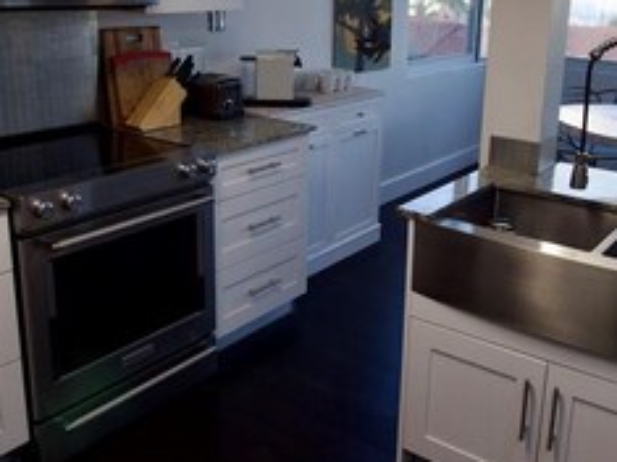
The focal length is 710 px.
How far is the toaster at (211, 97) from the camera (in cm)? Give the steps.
Edges: (185, 98), (243, 98)
Physical span ≈ 25.5 cm
Apparent span = 243 − 185 = 58 px
Distance = focal length × physical span ÷ apparent span = 710 × 25.5 ÷ 58 = 312.2 cm
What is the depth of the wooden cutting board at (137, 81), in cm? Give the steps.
Edges: (123, 51), (123, 126)
Physical span ≈ 30.7 cm
Apparent span = 126 − 51 = 75 px
Distance = focal length × physical span ÷ apparent span = 710 × 30.7 ÷ 75 = 290.6 cm
